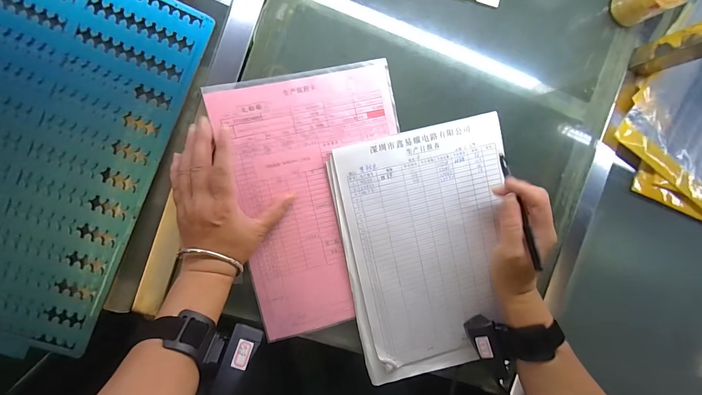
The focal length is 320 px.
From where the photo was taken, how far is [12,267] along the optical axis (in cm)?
34.2

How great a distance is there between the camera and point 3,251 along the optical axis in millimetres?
341

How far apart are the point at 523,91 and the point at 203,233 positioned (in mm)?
435

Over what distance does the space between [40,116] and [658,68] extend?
74.1 cm

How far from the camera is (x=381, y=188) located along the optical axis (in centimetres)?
38.8

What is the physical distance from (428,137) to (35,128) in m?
0.432

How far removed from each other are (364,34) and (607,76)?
0.337 m

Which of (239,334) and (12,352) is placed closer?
(239,334)

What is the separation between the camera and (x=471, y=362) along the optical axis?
1.363 feet

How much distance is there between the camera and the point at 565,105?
43.2cm

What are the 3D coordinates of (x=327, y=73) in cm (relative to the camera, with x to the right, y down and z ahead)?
(-2.8, -14.6, 37.6)

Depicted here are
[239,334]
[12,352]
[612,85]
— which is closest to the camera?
[239,334]

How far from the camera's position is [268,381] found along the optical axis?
622mm

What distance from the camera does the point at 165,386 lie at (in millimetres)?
250

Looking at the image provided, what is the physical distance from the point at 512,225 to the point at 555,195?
14.1cm

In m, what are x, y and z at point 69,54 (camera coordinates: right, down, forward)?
(-0.296, -0.151, 0.335)

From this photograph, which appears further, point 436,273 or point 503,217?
point 436,273

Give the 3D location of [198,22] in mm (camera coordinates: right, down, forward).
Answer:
(-168, -193, 351)

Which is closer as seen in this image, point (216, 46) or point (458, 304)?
point (216, 46)

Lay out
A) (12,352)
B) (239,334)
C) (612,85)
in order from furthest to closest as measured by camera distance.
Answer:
1. (612,85)
2. (12,352)
3. (239,334)

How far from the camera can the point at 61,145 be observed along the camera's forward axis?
13.43 inches

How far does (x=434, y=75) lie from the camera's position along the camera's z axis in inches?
15.57

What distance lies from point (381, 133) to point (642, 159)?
0.370 metres
